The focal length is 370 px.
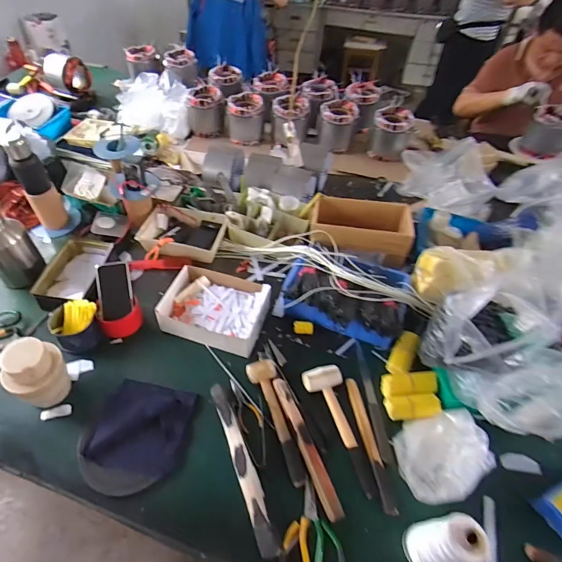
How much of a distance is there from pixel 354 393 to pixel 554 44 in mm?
1761

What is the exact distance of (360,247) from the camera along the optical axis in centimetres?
104.0

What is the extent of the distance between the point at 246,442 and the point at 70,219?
0.91 meters

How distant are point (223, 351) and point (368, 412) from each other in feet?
1.16

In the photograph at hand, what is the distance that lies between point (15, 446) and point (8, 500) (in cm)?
86.3

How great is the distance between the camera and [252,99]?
150.7cm

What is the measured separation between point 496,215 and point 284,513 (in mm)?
1273

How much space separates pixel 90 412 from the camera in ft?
2.57

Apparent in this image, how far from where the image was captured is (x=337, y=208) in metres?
1.25

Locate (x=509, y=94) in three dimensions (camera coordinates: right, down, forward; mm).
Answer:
(995, -819, 1664)

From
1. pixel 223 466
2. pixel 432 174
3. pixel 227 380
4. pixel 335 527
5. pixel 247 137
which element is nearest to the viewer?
pixel 335 527

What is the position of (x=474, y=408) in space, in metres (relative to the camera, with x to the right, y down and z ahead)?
(0.381, 0.253, 0.767)

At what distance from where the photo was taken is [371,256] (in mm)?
1145

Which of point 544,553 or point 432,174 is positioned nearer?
point 544,553

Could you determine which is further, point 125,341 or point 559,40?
point 559,40

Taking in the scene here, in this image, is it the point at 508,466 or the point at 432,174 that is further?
the point at 432,174

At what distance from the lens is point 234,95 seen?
1535 mm

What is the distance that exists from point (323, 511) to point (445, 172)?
1.11 meters

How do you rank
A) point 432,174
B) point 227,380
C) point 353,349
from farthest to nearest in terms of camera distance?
1. point 432,174
2. point 353,349
3. point 227,380

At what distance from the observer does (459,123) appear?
2.22m

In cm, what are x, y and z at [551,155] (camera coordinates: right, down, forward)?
(115.3, -53.8, 164.5)

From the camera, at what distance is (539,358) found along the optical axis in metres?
0.80

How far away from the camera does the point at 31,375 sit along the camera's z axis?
2.310 feet
